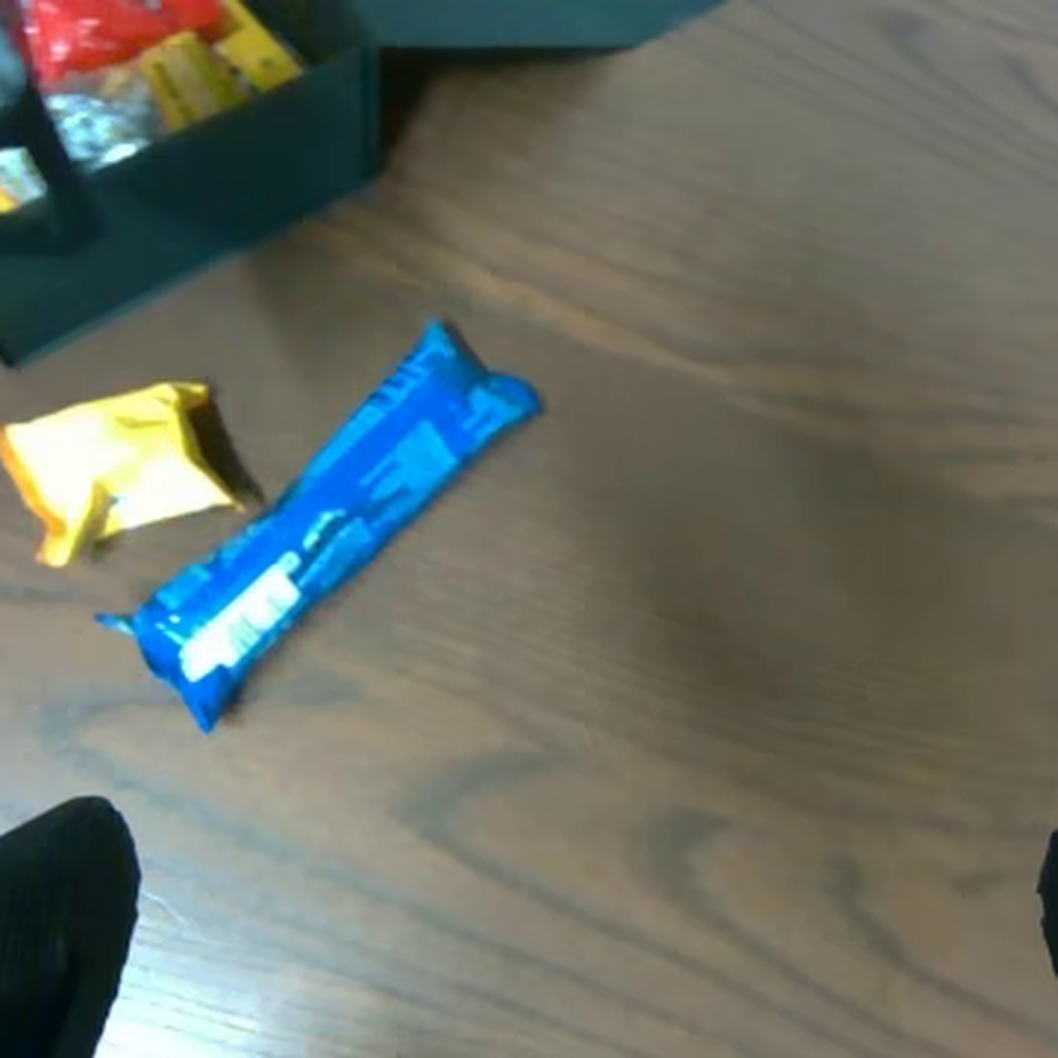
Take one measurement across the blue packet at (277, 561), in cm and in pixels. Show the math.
Real size ≈ 17.2 cm
Opposite edges: (156, 673), (487, 369)
Size in the image = √((487 − 156)² + (673 − 369)²) = 449 px
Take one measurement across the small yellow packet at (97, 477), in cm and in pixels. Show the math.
Real size ≈ 6.7 cm
Opposite edges: (20, 499), (196, 449)
Size in the image = √((196 − 20)² + (499 − 449)²) = 183 px
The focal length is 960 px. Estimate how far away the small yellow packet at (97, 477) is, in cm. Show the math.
Distance from the camera = focal length × real size / size in the image = 960 × 6.7 / 183 = 35.1 cm
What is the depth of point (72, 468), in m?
0.356
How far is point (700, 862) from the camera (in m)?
0.376
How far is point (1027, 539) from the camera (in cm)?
44.9
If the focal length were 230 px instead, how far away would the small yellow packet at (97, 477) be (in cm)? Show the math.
Distance from the camera = focal length × real size / size in the image = 230 × 6.7 / 183 = 8.4 cm
